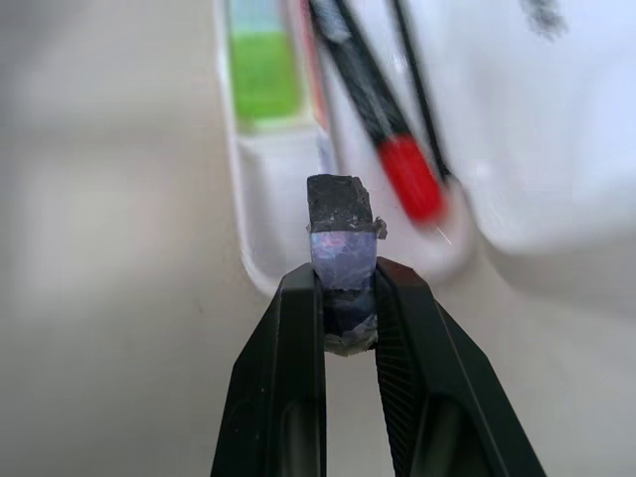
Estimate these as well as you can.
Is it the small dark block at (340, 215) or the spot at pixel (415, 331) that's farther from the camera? the small dark block at (340, 215)
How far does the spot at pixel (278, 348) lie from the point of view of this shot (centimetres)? I'd say 6.6 centimetres.
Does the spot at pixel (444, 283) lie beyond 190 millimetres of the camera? No.
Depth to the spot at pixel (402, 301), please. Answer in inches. 2.9 inches from the camera.
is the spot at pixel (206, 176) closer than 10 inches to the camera Yes.
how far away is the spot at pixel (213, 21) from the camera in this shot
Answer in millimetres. About 177 millimetres.
